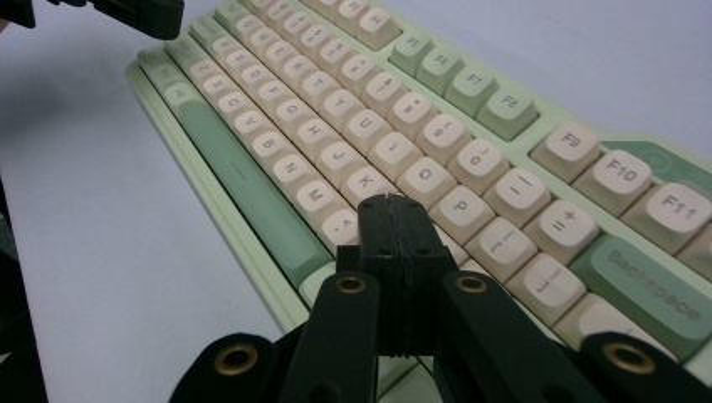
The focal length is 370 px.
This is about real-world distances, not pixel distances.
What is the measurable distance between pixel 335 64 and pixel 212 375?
16.2 centimetres

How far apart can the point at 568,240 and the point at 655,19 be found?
185 mm

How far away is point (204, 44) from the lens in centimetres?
21.9

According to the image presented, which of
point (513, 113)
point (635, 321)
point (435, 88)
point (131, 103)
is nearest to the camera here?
point (635, 321)

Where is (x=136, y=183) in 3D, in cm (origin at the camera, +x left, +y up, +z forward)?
(12.4, 1.0, 20.5)

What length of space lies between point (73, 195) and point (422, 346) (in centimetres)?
22.4

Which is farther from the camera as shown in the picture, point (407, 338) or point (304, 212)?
point (304, 212)

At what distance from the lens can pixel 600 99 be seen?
0.19m

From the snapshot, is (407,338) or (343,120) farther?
(343,120)

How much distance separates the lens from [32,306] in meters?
0.17

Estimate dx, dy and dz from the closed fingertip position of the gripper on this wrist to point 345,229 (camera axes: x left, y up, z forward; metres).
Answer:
(0.013, -0.004, 0.025)

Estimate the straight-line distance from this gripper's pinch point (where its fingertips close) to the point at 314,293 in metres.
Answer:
0.04

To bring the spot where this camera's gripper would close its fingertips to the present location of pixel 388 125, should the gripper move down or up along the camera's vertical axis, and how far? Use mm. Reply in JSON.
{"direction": "up", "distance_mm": 40}

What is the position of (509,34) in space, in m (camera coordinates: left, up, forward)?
(-0.095, 0.103, 0.224)

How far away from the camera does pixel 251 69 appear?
195 millimetres

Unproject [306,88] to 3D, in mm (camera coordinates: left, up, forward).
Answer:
(24, 56, 181)

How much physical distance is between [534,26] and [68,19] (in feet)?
1.25

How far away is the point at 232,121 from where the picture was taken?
0.18 m

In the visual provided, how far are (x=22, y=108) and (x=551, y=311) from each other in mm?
349

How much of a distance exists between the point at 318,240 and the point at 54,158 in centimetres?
19.9

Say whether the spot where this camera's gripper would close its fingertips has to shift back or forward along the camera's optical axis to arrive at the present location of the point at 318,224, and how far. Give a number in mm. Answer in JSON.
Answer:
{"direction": "forward", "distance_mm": 30}

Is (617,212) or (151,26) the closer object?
(617,212)

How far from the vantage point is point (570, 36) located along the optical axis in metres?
0.21

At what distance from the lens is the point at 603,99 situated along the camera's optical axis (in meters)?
0.19

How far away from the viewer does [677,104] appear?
0.18 metres

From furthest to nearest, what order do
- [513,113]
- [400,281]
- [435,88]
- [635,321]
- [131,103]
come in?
[131,103] > [435,88] > [513,113] > [635,321] > [400,281]

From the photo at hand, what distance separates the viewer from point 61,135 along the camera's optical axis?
0.24 meters
